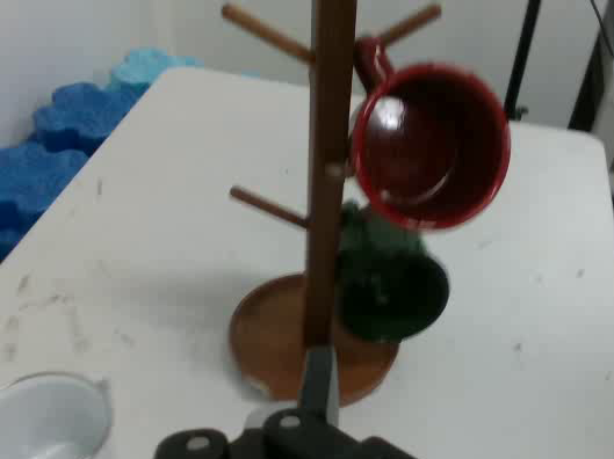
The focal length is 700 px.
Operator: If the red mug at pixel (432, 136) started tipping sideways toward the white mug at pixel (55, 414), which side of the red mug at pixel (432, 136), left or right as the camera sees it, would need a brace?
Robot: left
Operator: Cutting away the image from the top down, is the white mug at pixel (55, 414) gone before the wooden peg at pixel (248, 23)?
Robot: no
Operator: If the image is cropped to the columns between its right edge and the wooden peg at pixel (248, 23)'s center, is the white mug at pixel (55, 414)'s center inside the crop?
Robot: no
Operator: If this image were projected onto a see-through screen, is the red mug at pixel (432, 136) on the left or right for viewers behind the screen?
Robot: left
